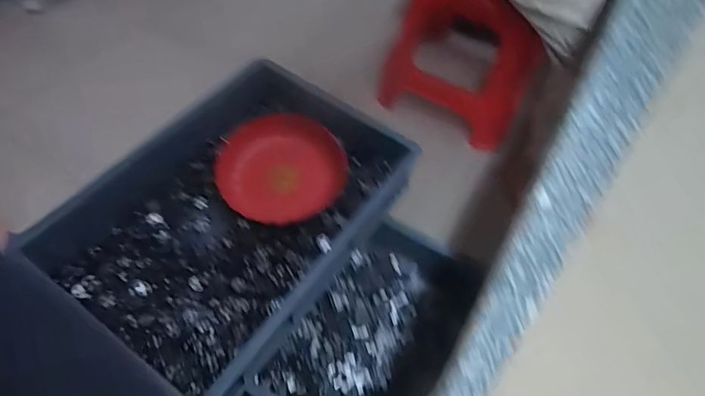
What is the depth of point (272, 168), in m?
0.947
